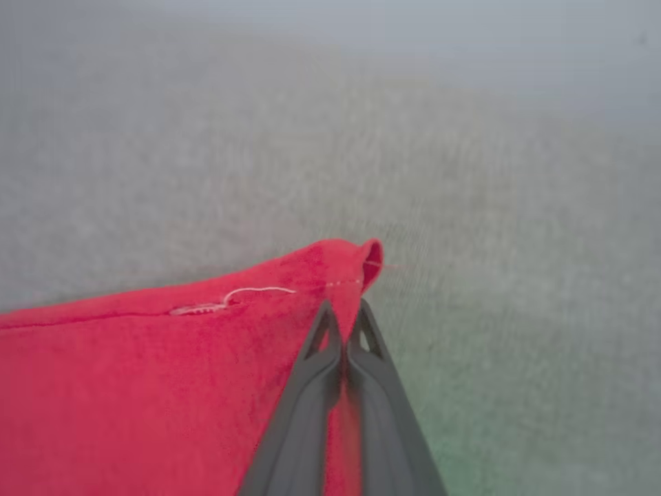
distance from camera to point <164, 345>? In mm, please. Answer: Approximately 145 mm.
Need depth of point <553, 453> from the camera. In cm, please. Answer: The depth is 13.3 cm.
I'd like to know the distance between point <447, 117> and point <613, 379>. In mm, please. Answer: The distance is about 152 mm.
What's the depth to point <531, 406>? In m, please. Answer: Around 0.139 m.
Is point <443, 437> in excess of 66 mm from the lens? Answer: Yes
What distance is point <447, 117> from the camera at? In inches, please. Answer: About 7.5 in.
